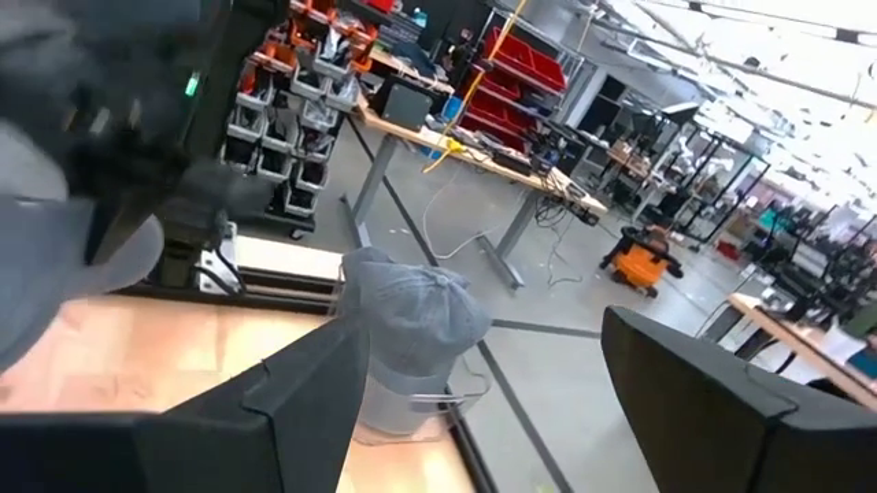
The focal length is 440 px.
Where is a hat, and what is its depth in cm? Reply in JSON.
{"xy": [409, 303], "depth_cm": 56.0}
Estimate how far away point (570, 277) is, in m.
3.880
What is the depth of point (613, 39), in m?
5.427
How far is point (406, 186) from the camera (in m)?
3.831
